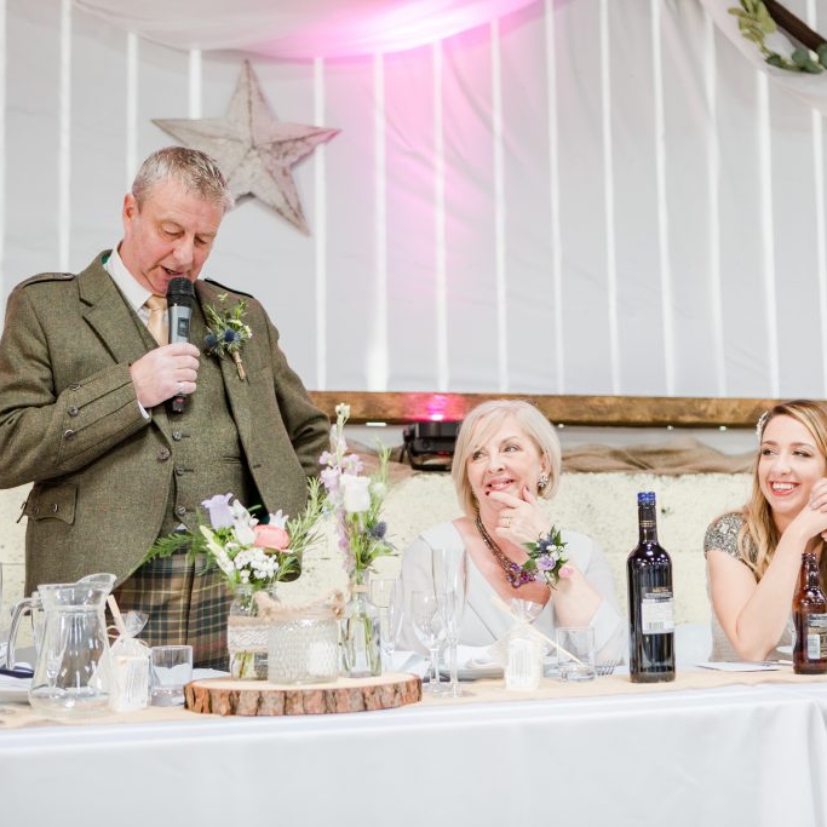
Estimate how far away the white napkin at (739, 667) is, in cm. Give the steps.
Endpoints: (699, 666), (781, 668)
Actual span ≈ 14.0 cm
Span in pixels = √((781 − 699)² + (668 − 666)²) = 82 px
Focal length ≈ 1210 px
Depth = focal length × actual span ÷ span in pixels = 1210 × 14.0 ÷ 82 = 206.6 cm
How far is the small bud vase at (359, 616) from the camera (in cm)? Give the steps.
Endpoints: (359, 573), (363, 677)
Actual span ≈ 14.5 cm
Span in pixels = √((363 − 359)² + (677 − 573)²) = 104 px
Depth = focal length × actual span ÷ span in pixels = 1210 × 14.5 ÷ 104 = 168.7 cm
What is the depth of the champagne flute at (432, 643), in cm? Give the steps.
Endpoints: (416, 590), (438, 692)
Actual span ≈ 14.6 cm
Span in pixels = √((438 − 416)² + (692 − 590)²) = 104 px
Depth = focal length × actual span ÷ span in pixels = 1210 × 14.6 ÷ 104 = 169.9 cm
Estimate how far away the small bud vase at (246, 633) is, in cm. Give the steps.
Endpoints: (249, 586), (246, 679)
Actual span ≈ 13.0 cm
Span in pixels = √((249 − 246)² + (679 − 586)²) = 93 px
Depth = focal length × actual span ÷ span in pixels = 1210 × 13.0 ÷ 93 = 169.1 cm
